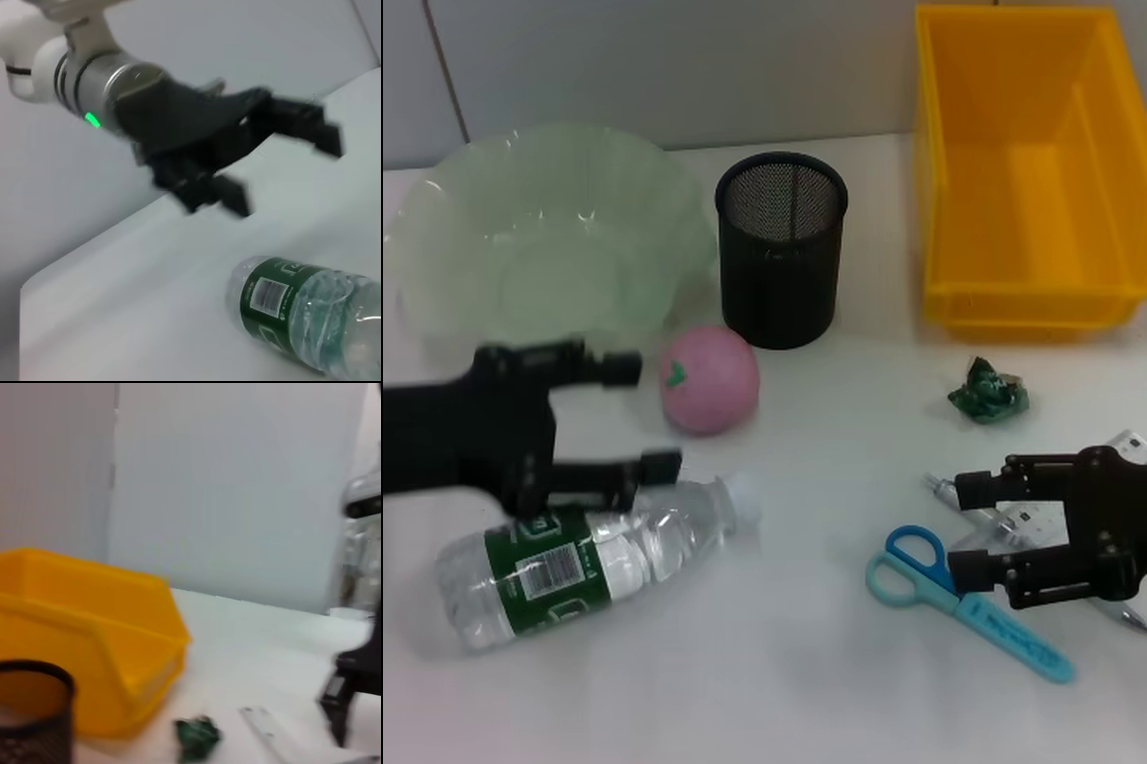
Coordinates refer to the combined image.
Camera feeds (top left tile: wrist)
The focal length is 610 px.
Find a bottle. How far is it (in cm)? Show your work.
Location: (349, 327)
Endpoints: (327, 376), (371, 279)
Size in the image = √((371 - 327)² + (376 - 279)²) = 107 px
Actual size ≈ 6.1 cm
Depth = focal length · actual size / size in the image = 610 · 6.1 / 107 = 34.8 cm
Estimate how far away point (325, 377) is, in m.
0.379
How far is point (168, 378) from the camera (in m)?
0.456
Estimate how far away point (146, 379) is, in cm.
46.8
